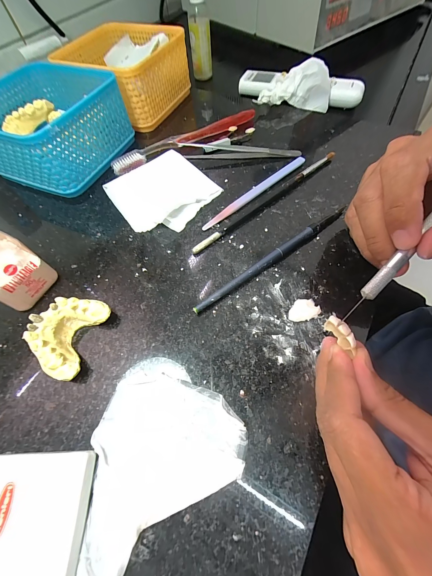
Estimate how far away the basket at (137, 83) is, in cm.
31.4
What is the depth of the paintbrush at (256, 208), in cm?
22.8
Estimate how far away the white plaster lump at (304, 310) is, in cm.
17.4
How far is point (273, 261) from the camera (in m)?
0.191
